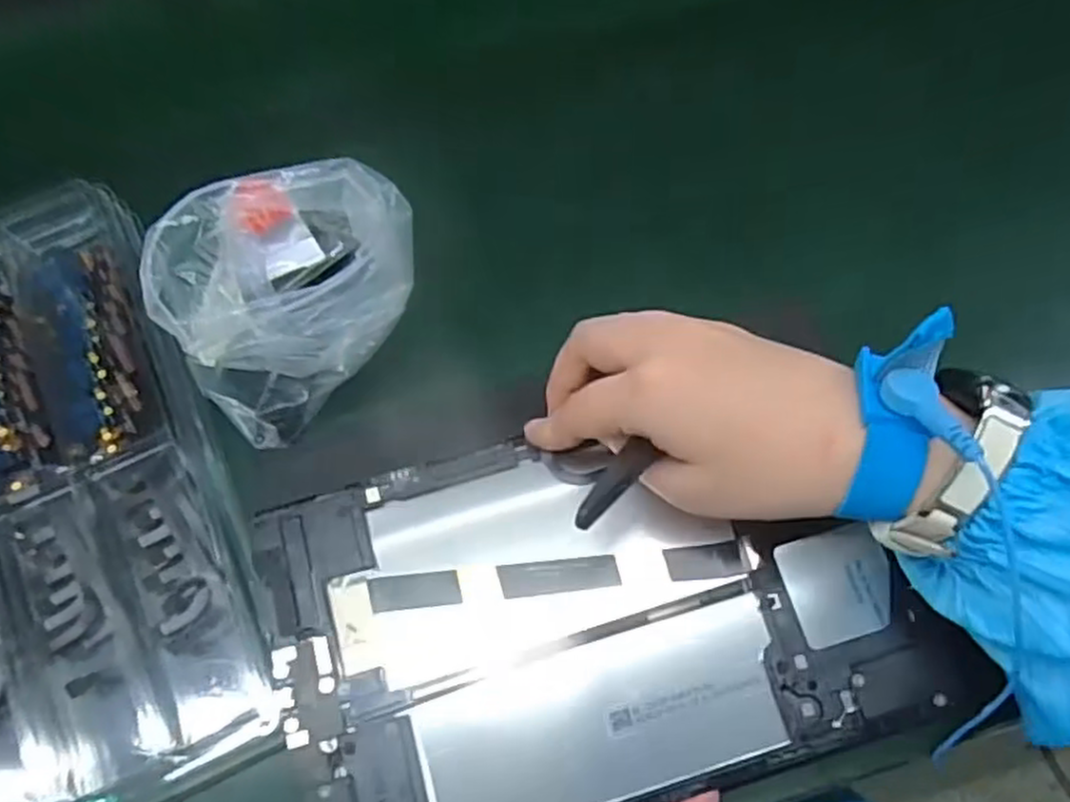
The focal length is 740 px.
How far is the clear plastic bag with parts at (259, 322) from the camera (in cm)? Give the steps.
Opposite edges: (190, 372), (394, 183)
Actual size: about 11.7 cm
Size in pixels = sqrt((394 - 190)^2 + (372 - 183)^2) = 278 px
Distance = focal length * actual size / size in pixels = 740 * 11.7 / 278 = 31.1 cm
